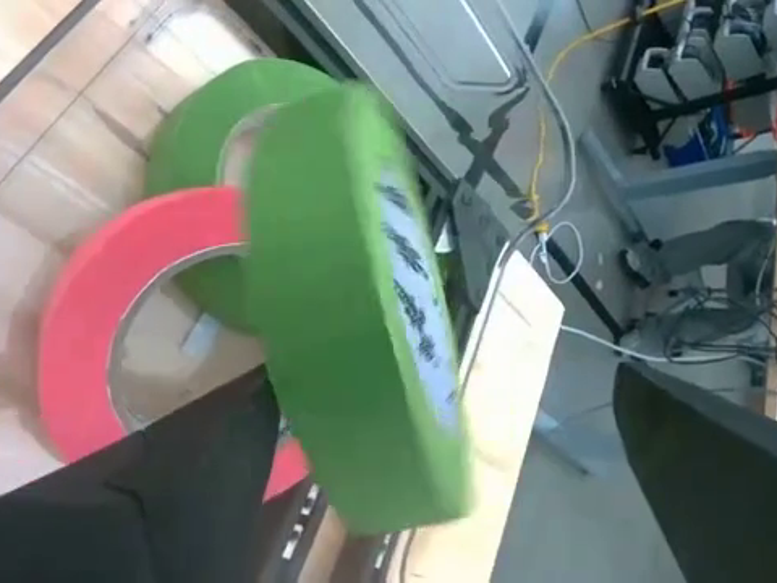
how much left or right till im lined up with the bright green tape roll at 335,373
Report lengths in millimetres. 21 mm to the left
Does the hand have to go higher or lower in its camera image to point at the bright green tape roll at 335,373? up
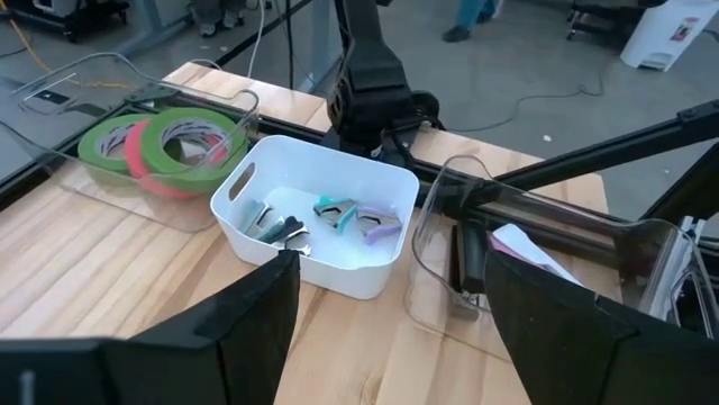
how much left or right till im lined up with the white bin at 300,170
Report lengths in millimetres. 89 mm to the left
